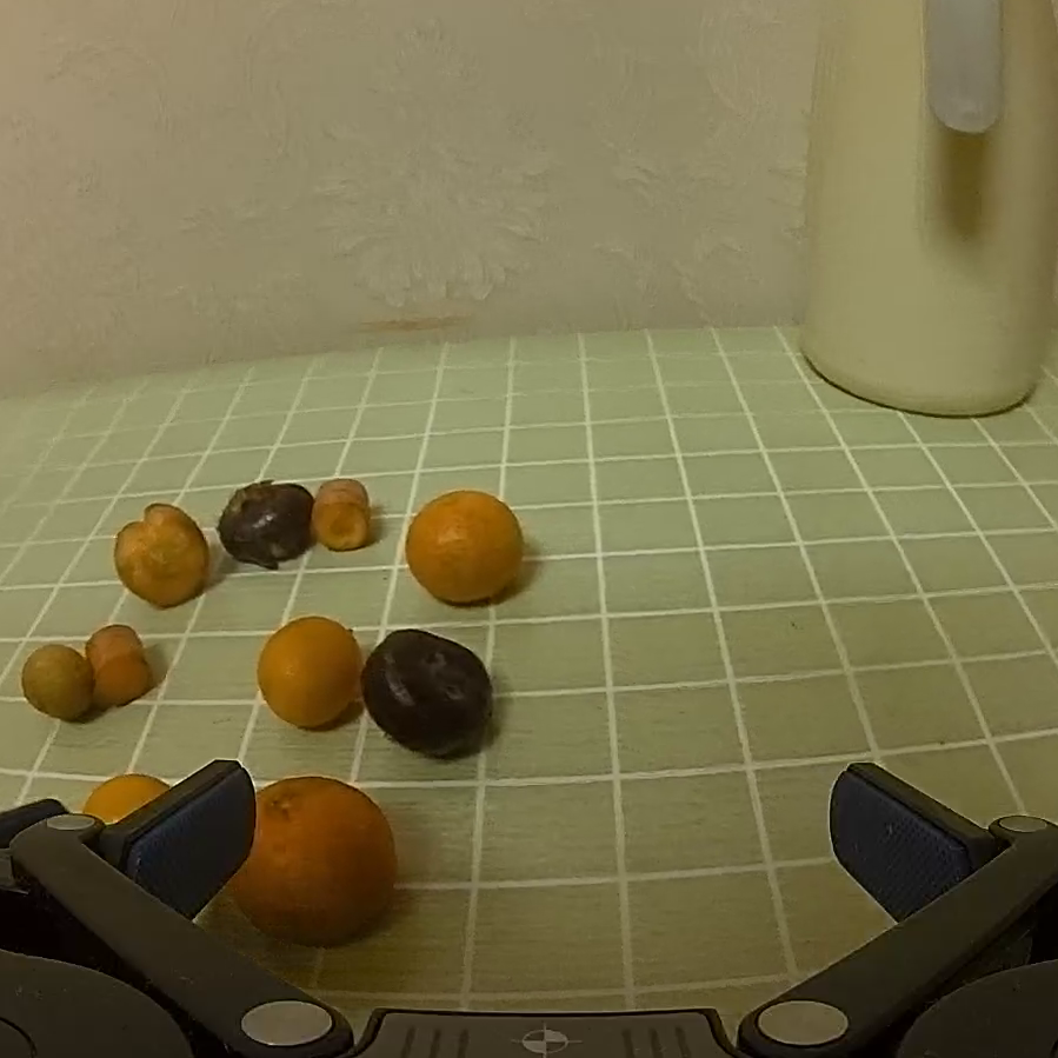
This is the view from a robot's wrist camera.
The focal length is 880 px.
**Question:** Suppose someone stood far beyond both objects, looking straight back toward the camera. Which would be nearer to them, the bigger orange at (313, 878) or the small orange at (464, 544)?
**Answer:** the small orange

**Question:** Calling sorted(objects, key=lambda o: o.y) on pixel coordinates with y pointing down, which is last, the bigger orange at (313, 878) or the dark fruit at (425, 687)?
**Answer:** the bigger orange

